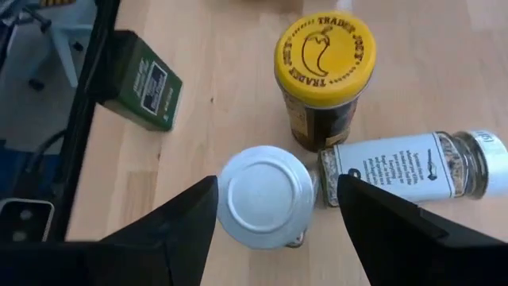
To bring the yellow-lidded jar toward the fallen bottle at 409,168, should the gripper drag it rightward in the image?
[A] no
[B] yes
B
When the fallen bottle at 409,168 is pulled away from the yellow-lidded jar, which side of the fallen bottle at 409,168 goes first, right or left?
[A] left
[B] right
B
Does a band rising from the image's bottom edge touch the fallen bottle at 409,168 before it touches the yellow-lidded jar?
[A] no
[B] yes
B
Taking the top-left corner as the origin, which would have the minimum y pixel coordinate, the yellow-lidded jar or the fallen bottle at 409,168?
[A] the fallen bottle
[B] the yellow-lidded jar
B
